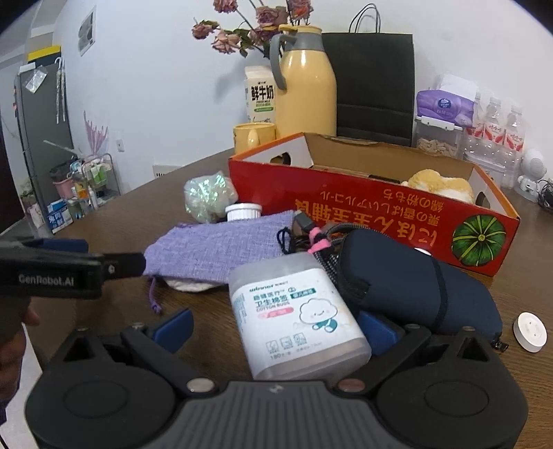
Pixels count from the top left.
At what distance from the camera does the point at (175, 200) appear?
(a) 79.6 cm
(b) 38.4 cm
(b)

Judging from the image, how far is the red cardboard box at (380, 207) from the yellow plush at (439, 184)?
(a) 13.1 cm
(b) 19.1 cm
(a)

From this vantage point, how far off is the yellow plush at (439, 184)?
(a) 28.0 cm
(b) 48.8 cm
(a)

Camera-to-point at (326, 218) range?
(a) 230.7 cm
(b) 26.8 cm
(c) 54.9 cm
(d) 112.6 cm
(b)

Let me know the depth of the red cardboard box at (380, 207).
(a) 13.3 cm
(b) 23.0 cm
(b)

Depth check: which is nearer the camera, the point at (276, 301) or the point at (392, 191)?
(a) the point at (392, 191)
(b) the point at (276, 301)
(b)

The point at (353, 259) and the point at (197, 166): which of them is farther from the lens?
(a) the point at (197, 166)
(b) the point at (353, 259)
(a)

